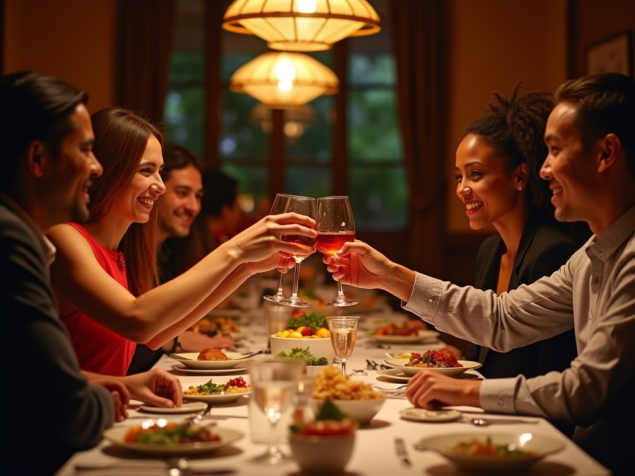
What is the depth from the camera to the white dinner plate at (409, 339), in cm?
337.3
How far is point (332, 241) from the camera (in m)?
2.40
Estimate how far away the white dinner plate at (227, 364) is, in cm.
256.2
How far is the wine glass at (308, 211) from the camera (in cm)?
231.8
